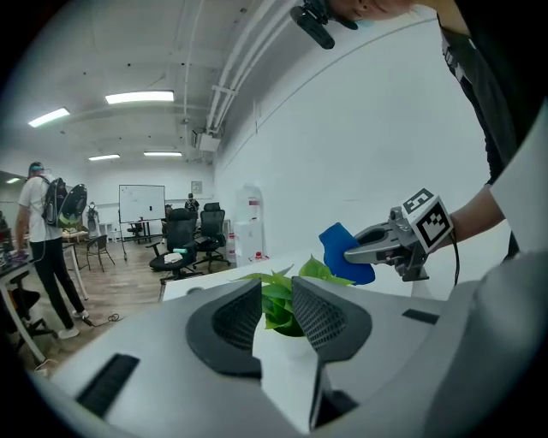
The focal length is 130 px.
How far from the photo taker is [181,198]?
14.427 feet

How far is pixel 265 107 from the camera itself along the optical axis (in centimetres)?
140.1

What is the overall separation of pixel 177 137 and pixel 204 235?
3.451m

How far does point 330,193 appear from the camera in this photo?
819mm

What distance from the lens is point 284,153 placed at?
119.0 centimetres

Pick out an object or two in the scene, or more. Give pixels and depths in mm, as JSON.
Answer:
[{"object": "plant", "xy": [278, 298], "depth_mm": 167}]

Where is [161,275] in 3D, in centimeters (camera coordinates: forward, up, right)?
(153.7, -93.5, -179.4)

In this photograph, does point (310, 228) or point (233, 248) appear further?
point (233, 248)

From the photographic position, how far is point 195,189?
15.637ft

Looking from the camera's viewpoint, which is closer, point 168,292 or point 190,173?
point 168,292

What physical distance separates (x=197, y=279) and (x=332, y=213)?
834 mm

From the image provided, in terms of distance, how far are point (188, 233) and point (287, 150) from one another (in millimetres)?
1674

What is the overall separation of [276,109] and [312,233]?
56.18 inches

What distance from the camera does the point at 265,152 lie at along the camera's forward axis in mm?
1485

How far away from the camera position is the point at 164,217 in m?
2.832

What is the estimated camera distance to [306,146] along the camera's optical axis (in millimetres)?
961

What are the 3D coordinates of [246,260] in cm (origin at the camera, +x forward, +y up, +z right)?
(148.3, -53.7, -34.9)

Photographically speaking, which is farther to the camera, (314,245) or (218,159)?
(218,159)
